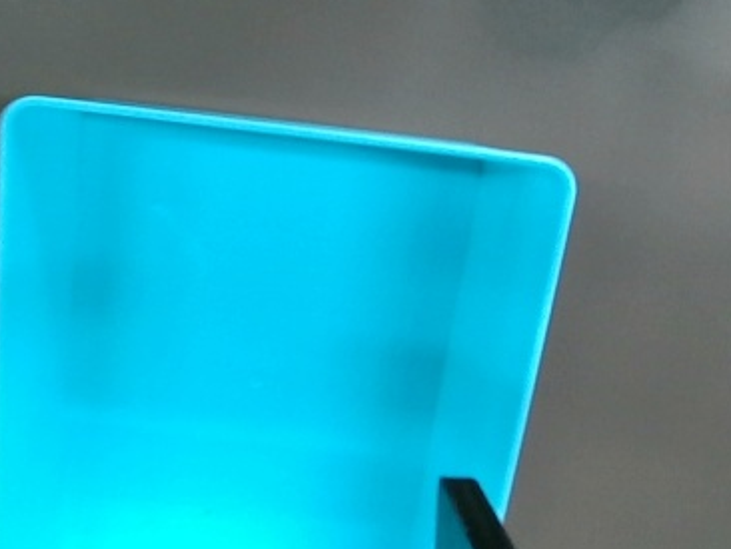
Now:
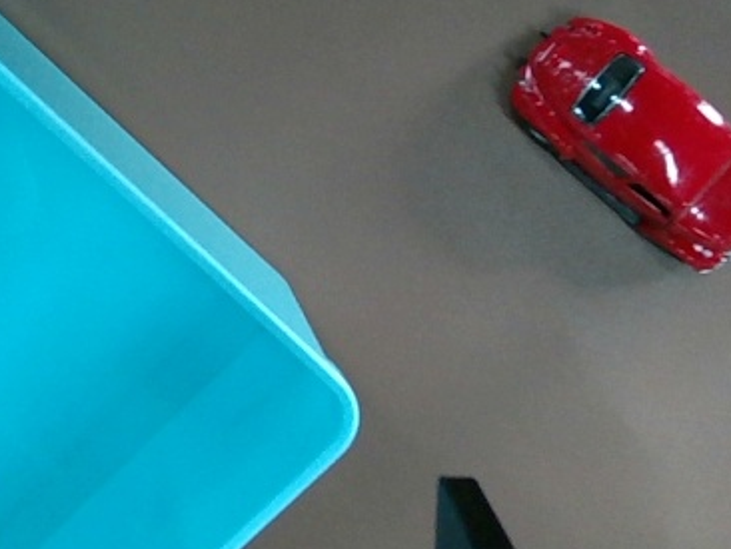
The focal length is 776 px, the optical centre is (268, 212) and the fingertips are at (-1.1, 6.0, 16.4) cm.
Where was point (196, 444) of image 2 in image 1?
[488, 267]
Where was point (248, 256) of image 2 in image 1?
[444, 142]
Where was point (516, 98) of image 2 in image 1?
out of view
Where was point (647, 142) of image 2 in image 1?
out of view
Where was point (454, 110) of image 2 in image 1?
out of view
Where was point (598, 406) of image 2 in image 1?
[724, 82]
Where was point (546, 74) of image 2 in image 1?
out of view
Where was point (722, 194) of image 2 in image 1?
out of view
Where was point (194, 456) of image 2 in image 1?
[492, 272]
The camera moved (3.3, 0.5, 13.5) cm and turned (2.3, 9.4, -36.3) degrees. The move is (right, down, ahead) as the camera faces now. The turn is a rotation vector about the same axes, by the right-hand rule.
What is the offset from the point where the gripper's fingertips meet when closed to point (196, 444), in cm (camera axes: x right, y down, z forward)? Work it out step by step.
Same point in image 1: (488, 267)
Lens distortion: small
Corrected for the turn = (488, 267) rotated by (-2.3, -9.4, 36.3) degrees = (282, 373)
Disparity in x = 282 - 196 = 86 px
Pixels from centre = 282 - 268 = 14 px
Depth = (focal length · move right - pixels from centre · move ahead) / disparity = (776 · 3.3 - 14 · 13.5) / 86 = (2560.8 - 189) / 86 = 2371.8 / 86 = 27.6 cm
Right of the camera = (x - centre x) · depth / focal length = (196 - 268) · 27.6 / 776 = -2.6 cm
Down from the camera = (y - centre y) · depth / focal length = (444 - 212) · 27.6 / 776 = 8.3 cm
Offset = (right, down, depth) - fingertips = (-2.6, 8.3, 27.6) - (-1.1, 6.0, 16.4) = (-1.5, 2.3, 11.2) cm
Would the fingertips close on that exact spot? no
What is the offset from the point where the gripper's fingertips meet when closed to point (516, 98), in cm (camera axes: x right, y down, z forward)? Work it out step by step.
Same point in image 1: out of view, so can't triangulate
Depth ≈ 27.7 cm
Right of the camera = (x - centre x) · depth / focal length = (516 - 268) · 27.7 / 776 = 8.9 cm
Down from the camera = (y - centre y) · depth / focal length = (98 - 212) · 27.7 / 776 = -4.1 cm
Offset = (right, down, depth) - fingertips = (8.9, -4.1, 27.7) - (-1.1, 6.0, 16.4) = (10.0, -10.1, 11.3) cm
Would the fingertips close on that exact spot? no
